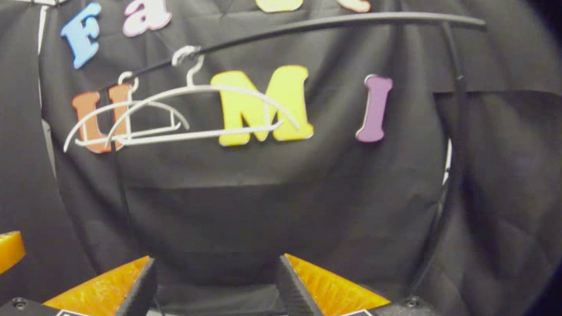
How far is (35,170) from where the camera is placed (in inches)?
25.38

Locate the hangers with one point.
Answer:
[184,113]

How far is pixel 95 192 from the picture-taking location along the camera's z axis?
783 mm

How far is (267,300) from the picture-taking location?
41.54 inches

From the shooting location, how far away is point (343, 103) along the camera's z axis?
2.945 feet

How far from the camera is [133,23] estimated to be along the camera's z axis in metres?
0.708

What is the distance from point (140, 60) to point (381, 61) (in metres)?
0.948

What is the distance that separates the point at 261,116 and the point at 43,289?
1.441 m

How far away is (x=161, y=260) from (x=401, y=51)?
4.855 feet

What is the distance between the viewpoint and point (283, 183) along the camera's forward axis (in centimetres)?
91.9

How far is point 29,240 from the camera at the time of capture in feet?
2.046

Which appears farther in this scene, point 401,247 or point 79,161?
point 401,247

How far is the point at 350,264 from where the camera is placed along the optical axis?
1073 mm

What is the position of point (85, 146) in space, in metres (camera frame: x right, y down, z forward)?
(-0.737, -0.061, 0.731)

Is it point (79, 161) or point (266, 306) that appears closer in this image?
point (79, 161)

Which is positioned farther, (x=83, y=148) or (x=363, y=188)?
(x=363, y=188)

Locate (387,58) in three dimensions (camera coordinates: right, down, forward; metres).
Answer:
(0.472, -0.461, 0.898)

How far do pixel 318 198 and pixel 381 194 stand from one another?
0.290 metres
